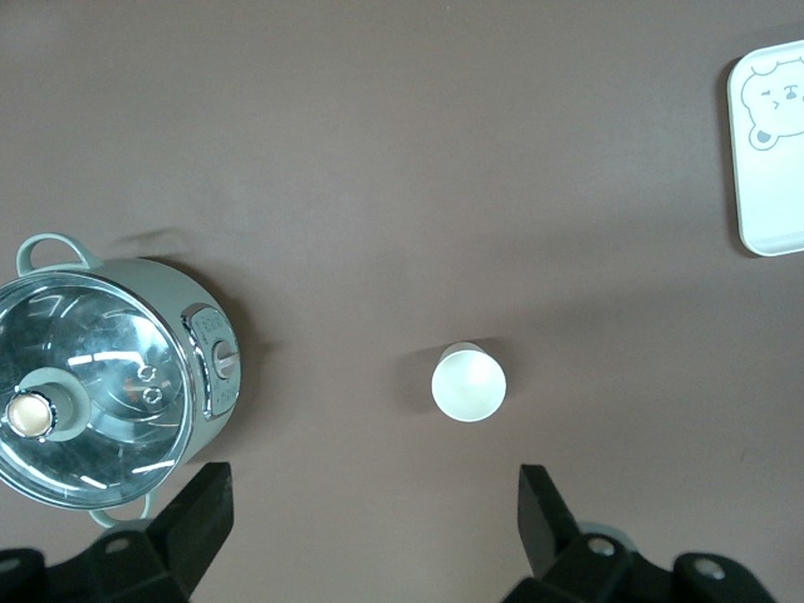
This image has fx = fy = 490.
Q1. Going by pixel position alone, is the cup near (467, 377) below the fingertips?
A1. no

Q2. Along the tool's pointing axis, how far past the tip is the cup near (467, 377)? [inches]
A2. 13.3 inches

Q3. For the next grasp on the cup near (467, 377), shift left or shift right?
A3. right

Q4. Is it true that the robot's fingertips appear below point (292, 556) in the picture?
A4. no

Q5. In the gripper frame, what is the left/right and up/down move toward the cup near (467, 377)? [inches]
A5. 2.9 inches to the right, then 1.6 inches down

